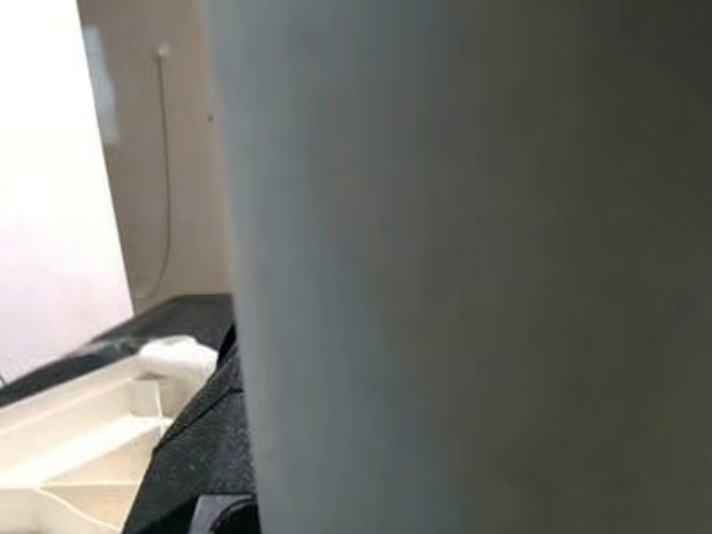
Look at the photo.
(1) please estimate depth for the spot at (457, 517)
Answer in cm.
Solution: 5.6
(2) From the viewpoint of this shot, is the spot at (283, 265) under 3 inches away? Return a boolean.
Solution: true
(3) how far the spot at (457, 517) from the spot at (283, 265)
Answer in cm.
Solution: 2.3
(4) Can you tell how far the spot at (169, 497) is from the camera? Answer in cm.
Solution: 7.0
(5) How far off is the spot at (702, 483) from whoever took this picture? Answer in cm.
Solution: 5.2
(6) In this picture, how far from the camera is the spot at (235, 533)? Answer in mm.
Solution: 68
